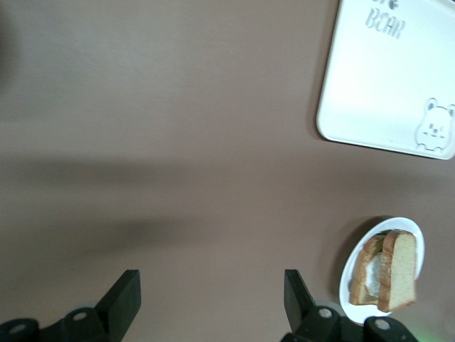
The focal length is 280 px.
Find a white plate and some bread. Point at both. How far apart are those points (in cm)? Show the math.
White plate: pixel (357, 313), depth ≈ 53.9 cm
Bread: pixel (399, 259), depth ≈ 49.1 cm
Gap across the image ≈ 13.2 cm
Depth gap = 53.9 - 49.1 = 4.8 cm
Straight-line distance = √(gap across the image² + depth gap²) = √(13.2² + 4.8²) = 14.0 cm
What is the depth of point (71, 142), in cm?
29.5
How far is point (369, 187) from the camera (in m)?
0.501
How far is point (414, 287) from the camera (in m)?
0.523
